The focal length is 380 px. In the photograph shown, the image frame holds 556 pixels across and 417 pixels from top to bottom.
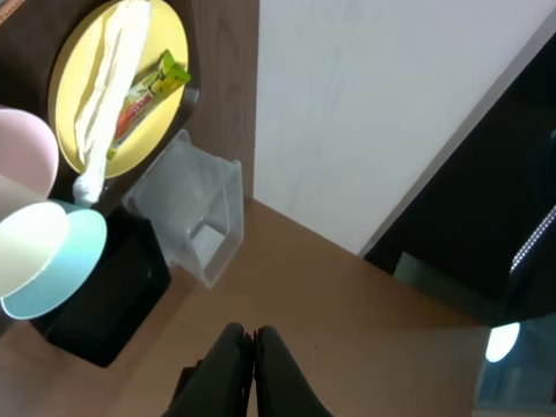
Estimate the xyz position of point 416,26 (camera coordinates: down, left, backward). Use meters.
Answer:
(-0.234, -0.177, -0.493)

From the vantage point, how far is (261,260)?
42.79 inches

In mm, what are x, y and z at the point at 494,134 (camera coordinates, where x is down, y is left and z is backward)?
(-114, -332, -601)

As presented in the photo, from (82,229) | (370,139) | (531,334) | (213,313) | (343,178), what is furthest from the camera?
(531,334)

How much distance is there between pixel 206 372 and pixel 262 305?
99.2 centimetres

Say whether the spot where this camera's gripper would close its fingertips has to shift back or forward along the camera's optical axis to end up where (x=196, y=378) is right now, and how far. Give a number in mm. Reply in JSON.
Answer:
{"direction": "back", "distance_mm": 31}

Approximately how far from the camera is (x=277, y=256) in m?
1.095

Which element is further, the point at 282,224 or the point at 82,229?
the point at 282,224

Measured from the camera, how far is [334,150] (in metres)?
0.782

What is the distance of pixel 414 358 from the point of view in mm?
998

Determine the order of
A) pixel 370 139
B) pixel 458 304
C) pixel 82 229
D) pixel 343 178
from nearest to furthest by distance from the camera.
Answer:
1. pixel 82 229
2. pixel 370 139
3. pixel 343 178
4. pixel 458 304

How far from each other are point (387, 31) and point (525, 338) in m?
2.080

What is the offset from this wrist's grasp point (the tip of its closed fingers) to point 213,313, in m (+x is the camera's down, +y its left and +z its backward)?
(0.249, 0.167, -0.912)

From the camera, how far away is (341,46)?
57.2 centimetres

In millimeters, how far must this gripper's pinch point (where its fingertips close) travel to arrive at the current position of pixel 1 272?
225

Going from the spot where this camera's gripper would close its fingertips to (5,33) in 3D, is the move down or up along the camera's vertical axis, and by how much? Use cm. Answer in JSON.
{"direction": "up", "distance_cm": 15.3}

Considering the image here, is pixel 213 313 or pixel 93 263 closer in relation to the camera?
pixel 93 263

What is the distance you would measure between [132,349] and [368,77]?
2.375 ft

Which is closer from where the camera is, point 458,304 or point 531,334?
point 458,304

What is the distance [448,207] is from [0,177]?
30.62 inches

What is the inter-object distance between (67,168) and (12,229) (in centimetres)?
14.6

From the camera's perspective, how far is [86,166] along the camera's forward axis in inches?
13.36

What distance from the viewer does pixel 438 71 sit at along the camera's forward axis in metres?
0.530

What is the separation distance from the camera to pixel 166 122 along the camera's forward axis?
450 millimetres

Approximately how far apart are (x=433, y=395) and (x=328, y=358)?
0.272 m

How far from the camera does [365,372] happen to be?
3.198 ft

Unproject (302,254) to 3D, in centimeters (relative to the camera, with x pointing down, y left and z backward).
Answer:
(13.3, -7.0, -110.7)
